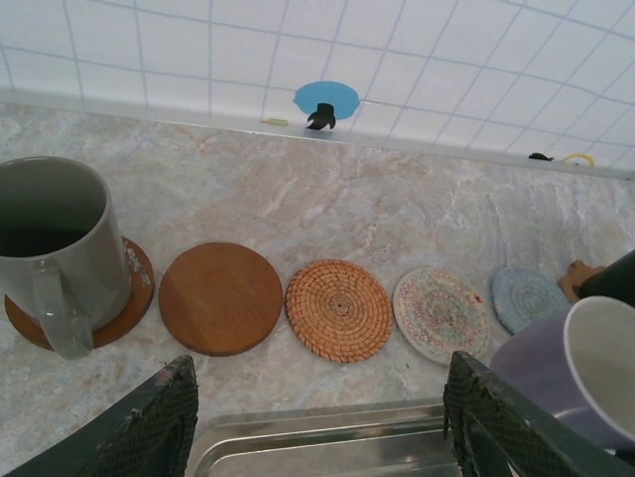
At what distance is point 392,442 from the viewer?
32.0cm

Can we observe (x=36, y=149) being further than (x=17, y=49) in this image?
No

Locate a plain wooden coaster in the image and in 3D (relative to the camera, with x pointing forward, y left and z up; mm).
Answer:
(221, 298), at (346, 84, -52)

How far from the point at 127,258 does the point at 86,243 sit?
123 millimetres

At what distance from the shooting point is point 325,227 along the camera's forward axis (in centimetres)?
43.7

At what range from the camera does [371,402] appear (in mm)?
336

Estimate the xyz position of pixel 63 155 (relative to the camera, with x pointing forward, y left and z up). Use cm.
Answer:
(40.7, 26.8, 9.0)

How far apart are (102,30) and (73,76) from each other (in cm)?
7.6

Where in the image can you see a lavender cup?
(579, 371)

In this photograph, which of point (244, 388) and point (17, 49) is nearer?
point (244, 388)

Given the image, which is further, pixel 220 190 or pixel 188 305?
pixel 220 190

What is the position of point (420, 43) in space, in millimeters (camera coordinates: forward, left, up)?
(474, -127, 242)

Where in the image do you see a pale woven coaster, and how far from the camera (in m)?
(442, 312), 0.399 m

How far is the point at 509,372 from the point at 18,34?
575 mm

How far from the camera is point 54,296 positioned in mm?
215

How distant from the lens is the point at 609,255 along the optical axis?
20.78 inches

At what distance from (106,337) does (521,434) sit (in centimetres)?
31.9

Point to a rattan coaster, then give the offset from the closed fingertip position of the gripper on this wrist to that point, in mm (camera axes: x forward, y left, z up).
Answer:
[340,309], offset (280, -22, -33)

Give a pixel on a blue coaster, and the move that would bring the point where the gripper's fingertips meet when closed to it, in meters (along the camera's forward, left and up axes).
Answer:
(525, 298), offset (0.343, -0.236, -0.033)

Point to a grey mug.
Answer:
(51,245)

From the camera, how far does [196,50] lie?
453 millimetres

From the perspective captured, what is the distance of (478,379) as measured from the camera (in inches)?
3.01

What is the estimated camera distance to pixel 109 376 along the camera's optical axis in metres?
0.299
